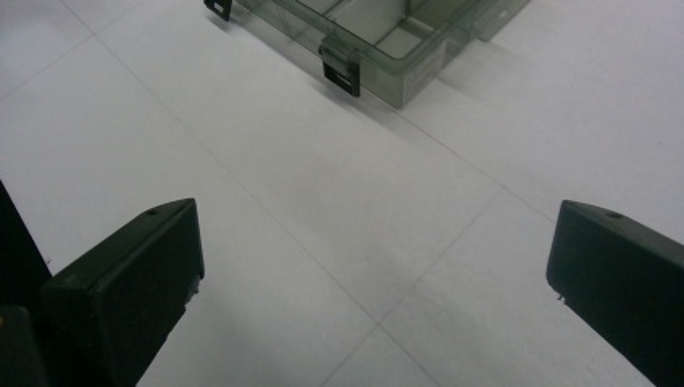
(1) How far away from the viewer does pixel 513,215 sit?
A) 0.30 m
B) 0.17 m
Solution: B
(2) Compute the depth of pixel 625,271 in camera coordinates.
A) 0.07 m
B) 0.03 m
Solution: A
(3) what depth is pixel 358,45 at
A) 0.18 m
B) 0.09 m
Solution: A
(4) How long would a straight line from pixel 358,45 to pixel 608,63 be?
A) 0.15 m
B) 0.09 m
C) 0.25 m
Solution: A
